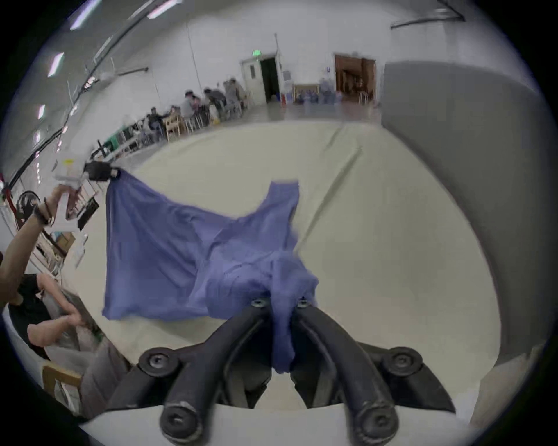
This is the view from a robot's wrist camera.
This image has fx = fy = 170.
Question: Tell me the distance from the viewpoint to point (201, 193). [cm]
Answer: 53.9 cm

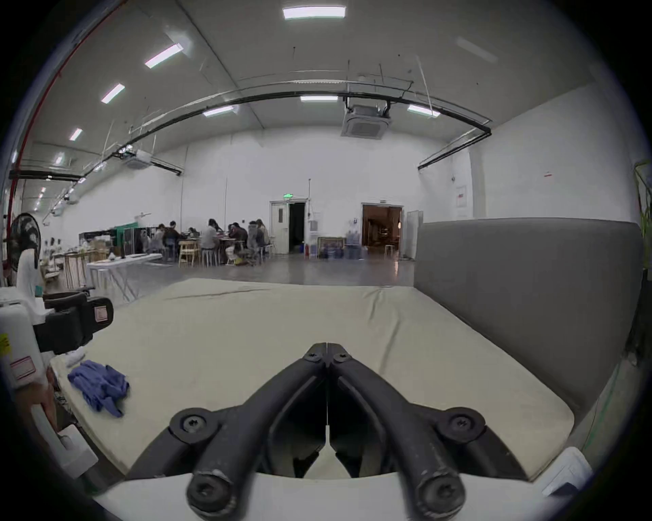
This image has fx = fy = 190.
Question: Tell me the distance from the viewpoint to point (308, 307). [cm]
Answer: 102.5 cm

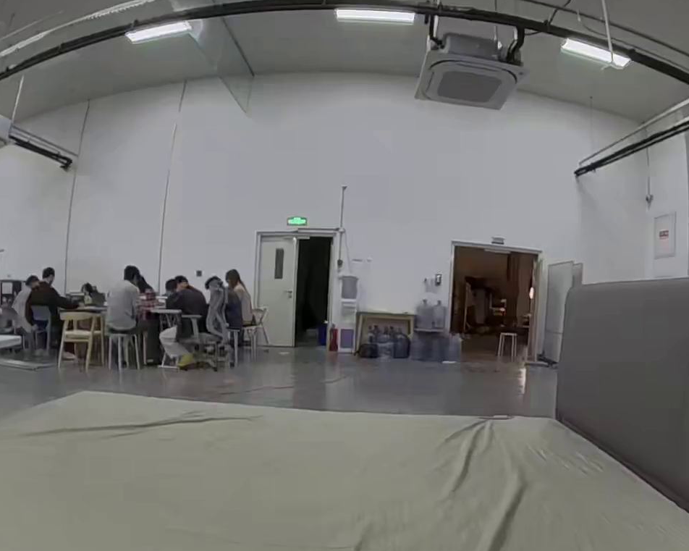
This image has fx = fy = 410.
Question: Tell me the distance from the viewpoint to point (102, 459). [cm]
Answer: 84.8 cm

